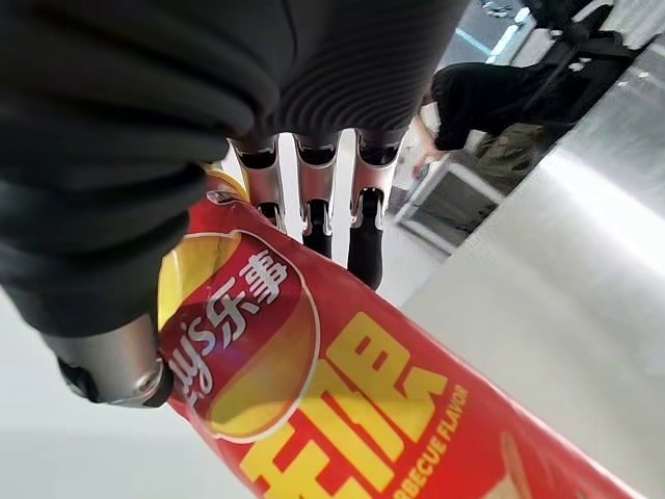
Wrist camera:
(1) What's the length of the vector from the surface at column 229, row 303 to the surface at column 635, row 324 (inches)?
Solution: roughly 10.7 inches
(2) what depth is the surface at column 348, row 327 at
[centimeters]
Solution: roughly 8.4 centimeters
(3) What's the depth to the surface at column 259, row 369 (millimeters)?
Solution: roughly 84 millimeters
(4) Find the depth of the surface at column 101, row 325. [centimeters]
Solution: roughly 6.3 centimeters
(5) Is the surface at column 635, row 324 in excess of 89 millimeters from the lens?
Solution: yes
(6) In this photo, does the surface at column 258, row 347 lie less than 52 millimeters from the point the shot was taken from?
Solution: no
